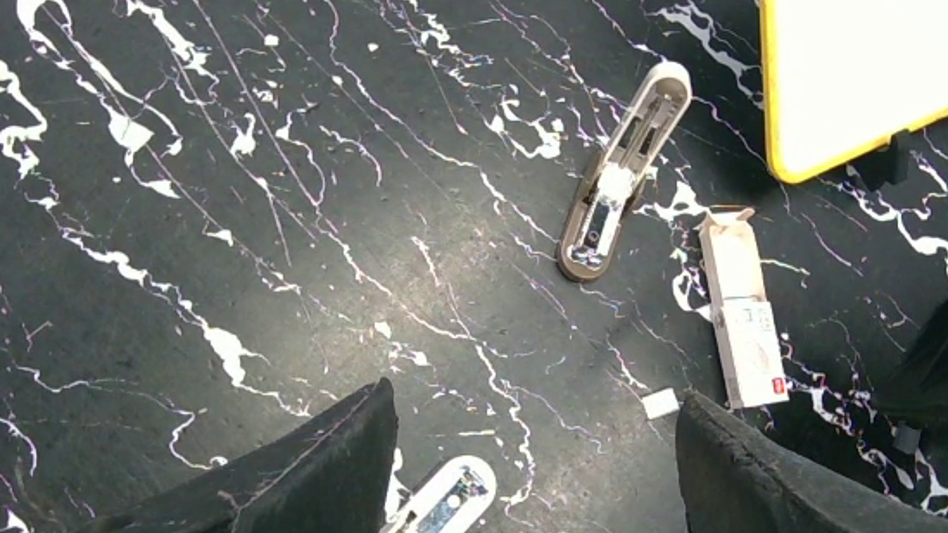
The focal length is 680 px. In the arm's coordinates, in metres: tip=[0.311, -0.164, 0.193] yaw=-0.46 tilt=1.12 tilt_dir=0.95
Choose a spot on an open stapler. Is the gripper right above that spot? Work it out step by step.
Open stapler: pixel (620, 197)
Going straight down, the gripper lands at: (417, 444)
Error right in the picture: about 0.094 m
Error up in the picture: about 0.126 m
Picture right, in the arm's axes = (cos(yaw), sin(yaw)) = (cos(-0.46), sin(-0.46)) = (0.896, -0.444)
Picture up, in the arm's axes = (-sin(yaw), cos(yaw)) = (0.444, 0.896)
Move = error right * picture right + error up * picture up = 0.094 * (0.896, -0.444) + 0.126 * (0.444, 0.896) = (0.140, 0.071) m
New position = tip + move = (0.311, -0.164) + (0.140, 0.071) = (0.451, -0.093) m
Distance to move = sqrt(0.140^2 + 0.071^2) = 0.157 m
Lined up (within 0.02 m)? 0.157 >= 0.02, so no
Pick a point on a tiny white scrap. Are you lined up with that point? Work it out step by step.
Tiny white scrap: pixel (660, 404)
Going straight down, the gripper lands at: (417, 444)
Error right in the picture: about 0.124 m
Error up in the picture: about 0.024 m
Picture right, in the arm's axes = (cos(yaw), sin(yaw)) = (cos(-0.46), sin(-0.46)) = (0.896, -0.444)
Picture up, in the arm's axes = (-sin(yaw), cos(yaw)) = (0.444, 0.896)
Move = error right * picture right + error up * picture up = 0.124 * (0.896, -0.444) + 0.024 * (0.444, 0.896) = (0.122, -0.034) m
New position = tip + move = (0.311, -0.164) + (0.122, -0.034) = (0.433, -0.198) m
Distance to move = sqrt(0.122^2 + (-0.034)^2) = 0.127 m
Lined up (within 0.02 m)? 0.127 >= 0.02, so no
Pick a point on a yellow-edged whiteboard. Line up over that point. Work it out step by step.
Yellow-edged whiteboard: pixel (933, 7)
Going straight down, the gripper lands at: (417, 444)
Error right in the picture: about 0.268 m
Error up in the picture: about 0.247 m
Picture right, in the arm's axes = (cos(yaw), sin(yaw)) = (cos(-0.46), sin(-0.46)) = (0.896, -0.444)
Picture up, in the arm's axes = (-sin(yaw), cos(yaw)) = (0.444, 0.896)
Move = error right * picture right + error up * picture up = 0.268 * (0.896, -0.444) + 0.247 * (0.444, 0.896) = (0.350, 0.102) m
New position = tip + move = (0.311, -0.164) + (0.350, 0.102) = (0.661, -0.062) m
Distance to move = sqrt(0.350^2 + 0.102^2) = 0.365 m
Lined up before moving (within 0.02 m)? 0.365 >= 0.02, so no
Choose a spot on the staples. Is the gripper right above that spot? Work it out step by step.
Staples: pixel (743, 326)
Going straight down, the gripper lands at: (417, 444)
Error right in the picture: about 0.163 m
Error up in the picture: about 0.064 m
Picture right, in the arm's axes = (cos(yaw), sin(yaw)) = (cos(-0.46), sin(-0.46)) = (0.896, -0.444)
Picture up, in the arm's axes = (-sin(yaw), cos(yaw)) = (0.444, 0.896)
Move = error right * picture right + error up * picture up = 0.163 * (0.896, -0.444) + 0.064 * (0.444, 0.896) = (0.174, -0.015) m
New position = tip + move = (0.311, -0.164) + (0.174, -0.015) = (0.485, -0.179) m
Distance to move = sqrt(0.174^2 + (-0.015)^2) = 0.175 m
Lined up (within 0.02 m)? 0.175 >= 0.02, so no
